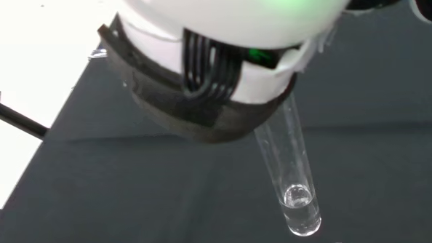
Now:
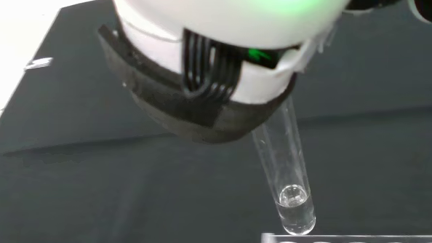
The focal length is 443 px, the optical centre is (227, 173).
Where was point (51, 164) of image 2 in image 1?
[111, 156]
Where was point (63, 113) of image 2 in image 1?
[124, 106]
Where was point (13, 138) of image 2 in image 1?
[75, 128]
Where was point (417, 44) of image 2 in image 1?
out of view
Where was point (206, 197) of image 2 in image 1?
[267, 199]
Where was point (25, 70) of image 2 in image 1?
[90, 59]
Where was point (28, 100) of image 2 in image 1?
[90, 91]
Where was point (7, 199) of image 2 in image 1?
[68, 188]
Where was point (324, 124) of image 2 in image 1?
[394, 132]
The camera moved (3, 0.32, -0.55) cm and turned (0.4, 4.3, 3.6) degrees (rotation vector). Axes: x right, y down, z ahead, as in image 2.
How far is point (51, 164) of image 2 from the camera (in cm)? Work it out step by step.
Match in image 1: (111, 156)
Lens distortion: small
Corrected for the turn = (111, 156) rotated by (-0.4, -4.3, -3.6) degrees = (74, 167)
Shift in x = 74 - 51 = 23 px
Pixels from centre = 74 - 227 = -153 px
Depth = (focal length * move right - pixels from centre * move ahead) / shift = (443 * 3 - (-153) * (-0.55)) / 23 = (1329 - 84.15) / 23 = 1244.85 / 23 = 54.1 cm
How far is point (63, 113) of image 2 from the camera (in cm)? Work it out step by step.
Match in image 1: (124, 106)
Lens distortion: small
Corrected for the turn = (124, 106) rotated by (-0.4, -4.3, -3.6) degrees = (84, 116)
Shift in x = 84 - 63 = 21 px
Pixels from centre = 84 - 227 = -143 px
Depth = (focal length * move right - pixels from centre * move ahead) / shift = (443 * 3 - (-143) * (-0.55)) / 21 = (1329 - 78.65) / 21 = 1250.35 / 21 = 59.5 cm
